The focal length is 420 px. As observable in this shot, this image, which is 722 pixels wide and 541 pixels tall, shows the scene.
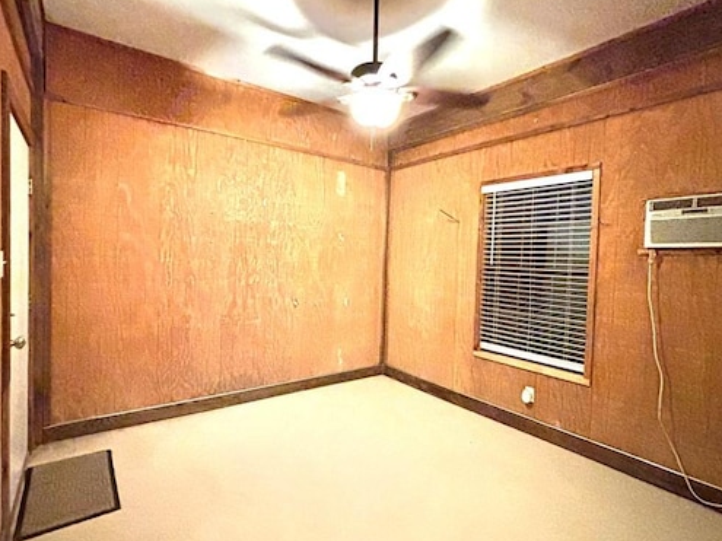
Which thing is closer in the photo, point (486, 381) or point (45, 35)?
point (45, 35)

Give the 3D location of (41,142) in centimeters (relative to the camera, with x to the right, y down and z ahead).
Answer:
(-197, -79, 253)

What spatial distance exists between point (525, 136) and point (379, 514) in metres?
2.68

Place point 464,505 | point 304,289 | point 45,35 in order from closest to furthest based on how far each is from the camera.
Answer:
point 464,505
point 45,35
point 304,289

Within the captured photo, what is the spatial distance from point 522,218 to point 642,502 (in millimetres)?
1902

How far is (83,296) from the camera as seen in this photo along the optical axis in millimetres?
2770

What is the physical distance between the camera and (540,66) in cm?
297

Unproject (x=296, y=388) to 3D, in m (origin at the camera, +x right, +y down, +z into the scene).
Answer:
(-0.59, 1.08, 3.81)

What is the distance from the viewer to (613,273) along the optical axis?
8.63 ft

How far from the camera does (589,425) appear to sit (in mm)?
2737

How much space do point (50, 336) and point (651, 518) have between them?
3580 millimetres

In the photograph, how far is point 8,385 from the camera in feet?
5.44

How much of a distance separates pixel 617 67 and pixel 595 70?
13cm

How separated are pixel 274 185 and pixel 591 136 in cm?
238

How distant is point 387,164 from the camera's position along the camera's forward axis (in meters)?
4.31

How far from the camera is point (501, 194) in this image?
11.0 feet

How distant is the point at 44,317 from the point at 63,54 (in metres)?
1.67

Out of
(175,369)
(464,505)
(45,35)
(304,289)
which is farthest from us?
(304,289)

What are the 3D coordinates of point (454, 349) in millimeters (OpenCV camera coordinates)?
(809, 688, 3667)

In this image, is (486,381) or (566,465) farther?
(486,381)

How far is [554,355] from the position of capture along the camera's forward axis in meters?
3.00

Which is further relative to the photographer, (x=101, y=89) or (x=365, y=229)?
(x=365, y=229)

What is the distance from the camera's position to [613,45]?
103 inches
